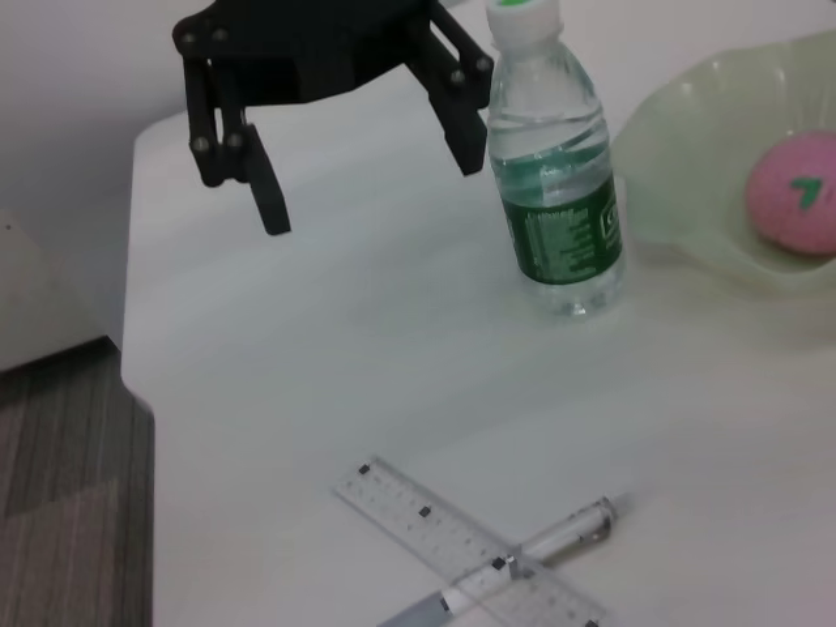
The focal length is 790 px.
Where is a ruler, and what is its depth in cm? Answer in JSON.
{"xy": [451, 542], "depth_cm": 36.7}
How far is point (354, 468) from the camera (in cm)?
41.5
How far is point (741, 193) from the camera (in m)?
0.482
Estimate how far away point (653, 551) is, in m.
0.339
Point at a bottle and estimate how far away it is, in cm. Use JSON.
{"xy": [546, 124], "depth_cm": 37.7}
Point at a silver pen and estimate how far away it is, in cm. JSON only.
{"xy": [588, 525], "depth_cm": 34.8}
